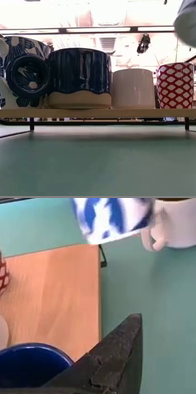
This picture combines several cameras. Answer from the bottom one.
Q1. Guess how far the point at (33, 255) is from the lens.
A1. Close to 17.6 inches.

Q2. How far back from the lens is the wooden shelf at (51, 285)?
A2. Roughly 15.7 inches from the viewpoint.

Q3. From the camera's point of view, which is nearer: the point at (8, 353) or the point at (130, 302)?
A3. The closer one is the point at (8, 353).

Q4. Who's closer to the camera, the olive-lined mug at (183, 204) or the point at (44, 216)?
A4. The olive-lined mug at (183, 204) is nearer.

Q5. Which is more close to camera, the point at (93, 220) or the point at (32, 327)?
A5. That's the point at (93, 220).

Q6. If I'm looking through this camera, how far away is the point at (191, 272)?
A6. I'd say 16.1 inches.

